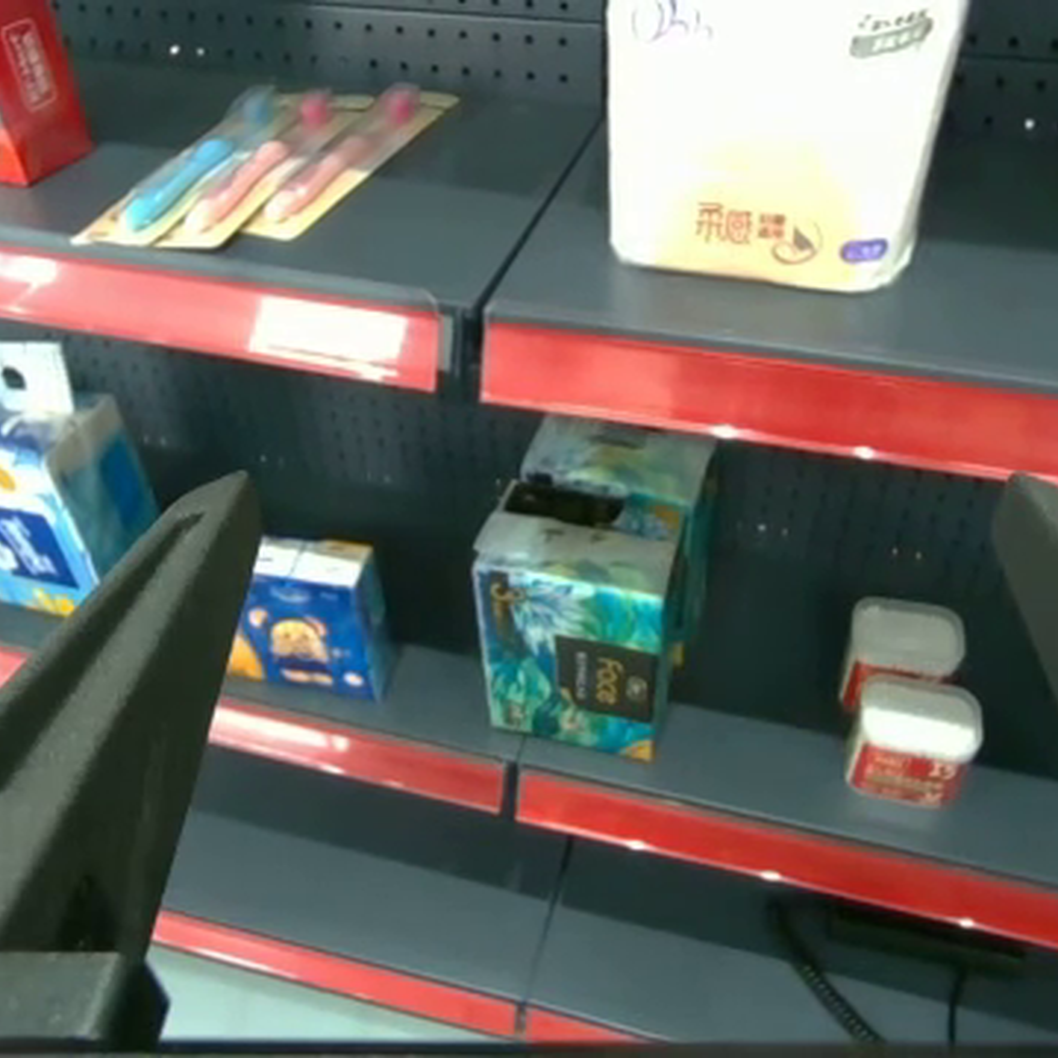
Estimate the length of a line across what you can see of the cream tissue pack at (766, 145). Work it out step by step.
Real span ≈ 15.3 cm
Edge pixels: (609, 145), (933, 145)
Apparent span = 933 - 609 = 324 px
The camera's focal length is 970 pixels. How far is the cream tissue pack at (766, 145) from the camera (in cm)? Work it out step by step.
Distance = focal length · real span / apparent span = 970 · 15.3 / 324 = 45.8 cm
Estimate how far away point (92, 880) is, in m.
0.084
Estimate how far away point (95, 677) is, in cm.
9.4
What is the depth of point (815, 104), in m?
0.438
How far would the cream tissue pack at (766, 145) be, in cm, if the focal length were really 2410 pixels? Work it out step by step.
Distance = focal length · real span / apparent span = 2410 · 15.3 / 324 = 113.8 cm
